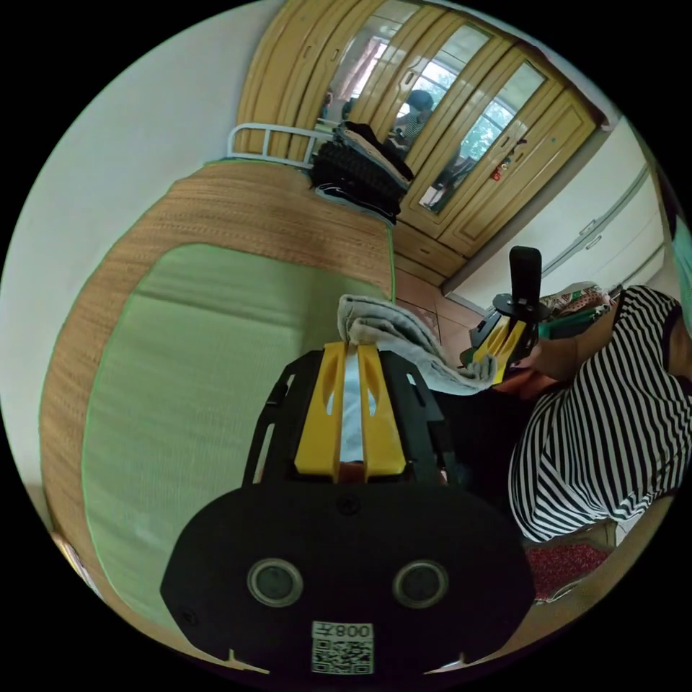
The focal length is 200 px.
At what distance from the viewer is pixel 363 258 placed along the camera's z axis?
700 millimetres

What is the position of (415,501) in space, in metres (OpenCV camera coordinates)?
(0.019, 0.042, 0.047)

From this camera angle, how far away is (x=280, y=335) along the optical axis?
476 mm

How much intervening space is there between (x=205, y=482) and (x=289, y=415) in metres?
0.423

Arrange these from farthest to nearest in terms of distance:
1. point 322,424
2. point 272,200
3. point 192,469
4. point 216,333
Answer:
1. point 272,200
2. point 216,333
3. point 192,469
4. point 322,424

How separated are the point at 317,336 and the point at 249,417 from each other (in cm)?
25.5

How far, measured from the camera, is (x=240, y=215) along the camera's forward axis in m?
0.565

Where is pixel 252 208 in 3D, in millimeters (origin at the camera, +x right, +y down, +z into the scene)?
(-371, -546, 597)

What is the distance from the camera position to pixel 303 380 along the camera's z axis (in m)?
0.094

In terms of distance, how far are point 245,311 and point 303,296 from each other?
0.165 metres

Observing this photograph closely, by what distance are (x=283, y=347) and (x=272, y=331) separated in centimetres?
4.8

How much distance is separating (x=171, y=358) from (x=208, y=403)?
144mm

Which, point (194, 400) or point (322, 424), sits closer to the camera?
point (322, 424)

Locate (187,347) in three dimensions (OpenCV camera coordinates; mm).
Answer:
(-377, -13, 378)

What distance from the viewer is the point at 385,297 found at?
645 millimetres

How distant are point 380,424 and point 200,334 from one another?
1.620 feet

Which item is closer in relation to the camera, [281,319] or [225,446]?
[225,446]

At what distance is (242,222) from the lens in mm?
558

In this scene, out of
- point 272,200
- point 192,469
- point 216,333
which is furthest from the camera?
point 272,200

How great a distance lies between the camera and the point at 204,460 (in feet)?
1.029

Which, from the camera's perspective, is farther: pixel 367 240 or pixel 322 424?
pixel 367 240

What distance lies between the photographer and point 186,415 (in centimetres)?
33.1

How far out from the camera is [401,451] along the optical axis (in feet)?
0.218
